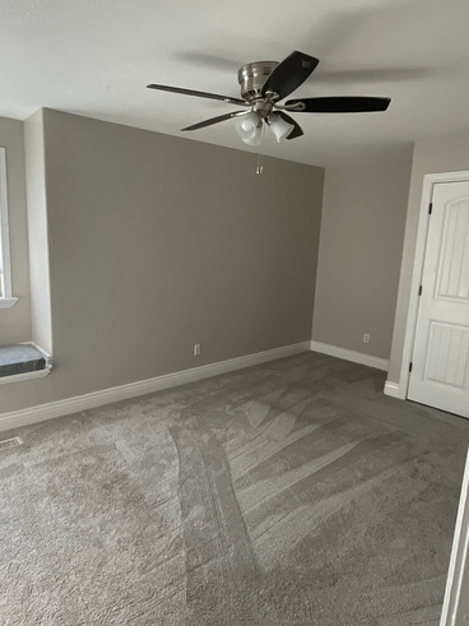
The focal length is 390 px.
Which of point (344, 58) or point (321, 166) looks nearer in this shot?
point (344, 58)

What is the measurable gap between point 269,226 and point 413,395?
2.31 metres

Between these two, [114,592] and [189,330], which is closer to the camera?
[114,592]

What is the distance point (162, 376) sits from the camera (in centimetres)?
389

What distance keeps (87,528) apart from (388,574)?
1.50 m

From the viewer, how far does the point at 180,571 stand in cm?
183

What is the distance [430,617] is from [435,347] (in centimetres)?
247

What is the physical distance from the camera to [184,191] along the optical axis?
3.70m

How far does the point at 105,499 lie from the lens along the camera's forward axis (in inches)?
88.7

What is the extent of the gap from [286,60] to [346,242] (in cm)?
371

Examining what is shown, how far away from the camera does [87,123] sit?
117 inches

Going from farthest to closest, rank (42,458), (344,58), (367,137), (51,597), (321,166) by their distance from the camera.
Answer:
(321,166), (367,137), (42,458), (344,58), (51,597)

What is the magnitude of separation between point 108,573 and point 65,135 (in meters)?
2.90

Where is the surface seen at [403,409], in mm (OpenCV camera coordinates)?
(1508, 873, 3774)

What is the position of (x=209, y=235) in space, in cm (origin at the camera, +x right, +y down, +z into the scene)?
(-28, -82, 401)

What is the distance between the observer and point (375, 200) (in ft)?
15.6

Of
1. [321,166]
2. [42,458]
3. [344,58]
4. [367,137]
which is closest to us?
[344,58]

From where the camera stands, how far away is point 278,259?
15.8 ft

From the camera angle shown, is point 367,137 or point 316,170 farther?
point 316,170

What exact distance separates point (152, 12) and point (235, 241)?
277 centimetres

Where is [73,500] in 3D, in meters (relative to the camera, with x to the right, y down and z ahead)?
(-0.96, 1.09, 2.22)

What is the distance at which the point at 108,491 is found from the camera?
7.62ft

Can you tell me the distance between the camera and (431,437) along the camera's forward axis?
129 inches
